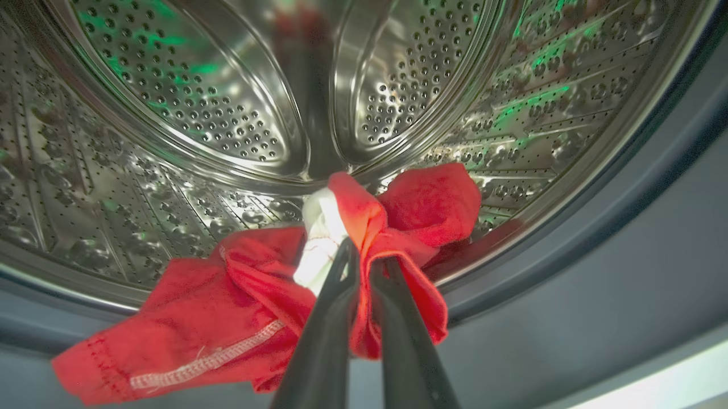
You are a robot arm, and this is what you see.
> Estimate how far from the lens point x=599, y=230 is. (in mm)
138mm
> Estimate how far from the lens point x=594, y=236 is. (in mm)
140mm
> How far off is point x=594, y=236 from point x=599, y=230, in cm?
0.4cm
